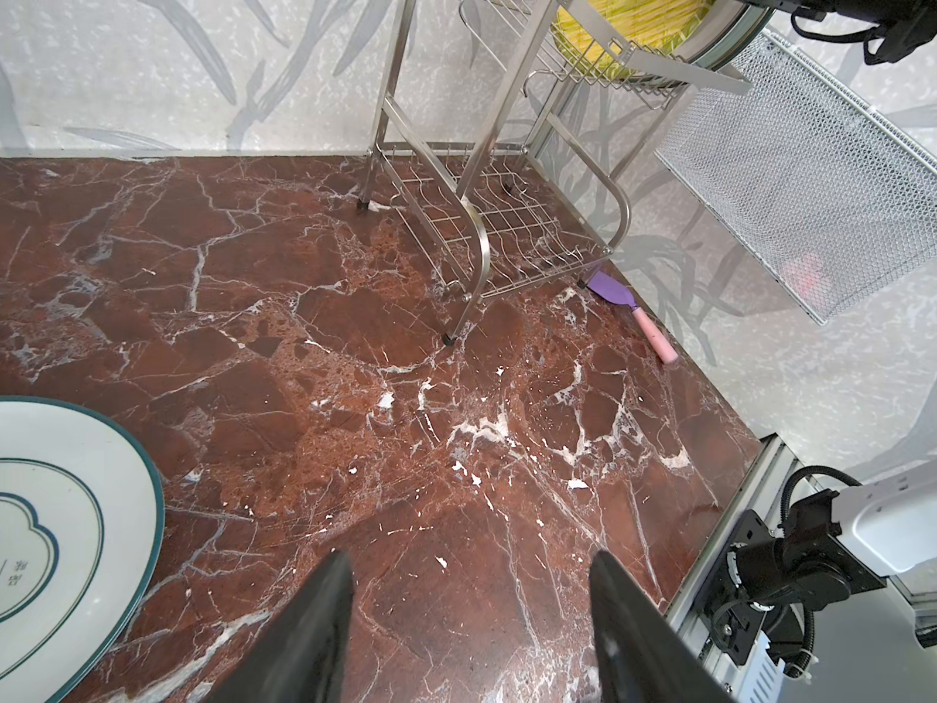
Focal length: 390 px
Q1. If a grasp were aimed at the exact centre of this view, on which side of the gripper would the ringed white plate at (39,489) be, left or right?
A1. left

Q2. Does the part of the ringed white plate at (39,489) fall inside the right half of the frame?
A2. no

